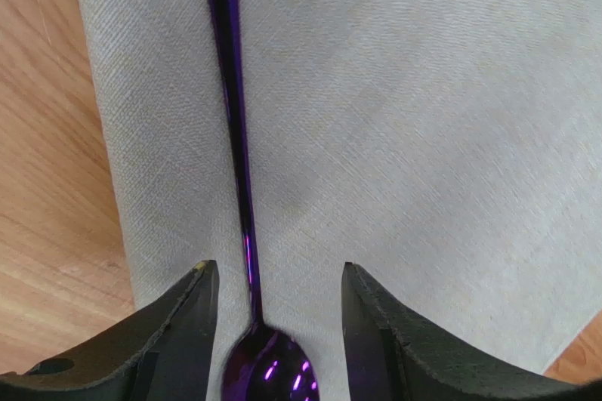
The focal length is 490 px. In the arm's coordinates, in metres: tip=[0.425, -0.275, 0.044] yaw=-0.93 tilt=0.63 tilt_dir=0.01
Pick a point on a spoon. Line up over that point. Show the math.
Spoon: pixel (270, 387)
Going straight down, the gripper lands at: (248, 240)
Error right in the image ≈ 0.005 m
Error up in the image ≈ -0.059 m
Image right, in the arm's axes = (cos(yaw), sin(yaw)) = (cos(-0.93), sin(-0.93)) = (0.598, -0.802)
Image up, in the arm's axes = (-sin(yaw), cos(yaw)) = (0.802, 0.598)
Move = error right · image right + error up · image up = 0.005 · (0.598, -0.802) + (-0.059) · (0.802, 0.598) = (-0.044, -0.039) m
New position = tip + move = (0.425, -0.275) + (-0.044, -0.039) = (0.381, -0.314) m
Distance to move = √((-0.044)² + (-0.039)²) = 0.059 m
Lined up before moving (within 0.02 m)? 0.059 ≥ 0.02, so no
